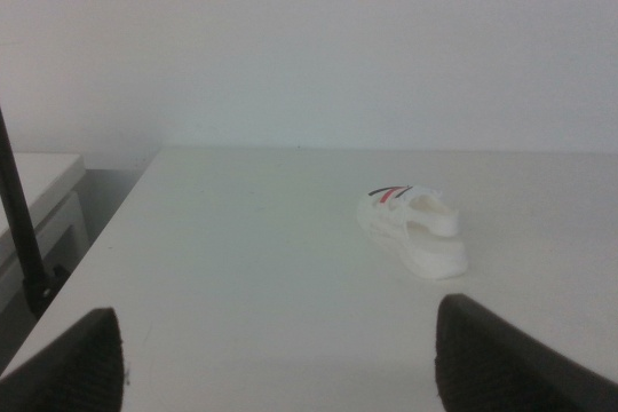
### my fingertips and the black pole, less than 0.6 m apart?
yes

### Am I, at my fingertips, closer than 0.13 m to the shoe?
no

